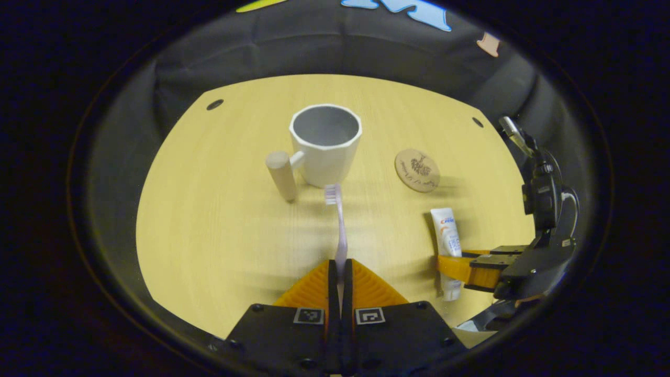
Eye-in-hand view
range to the surface at 395,163: 27 cm
nearer of the surface at 324,255 and the pale toothbrush near 342,245: the pale toothbrush near 342,245
range to the surface at 267,264: 19 cm
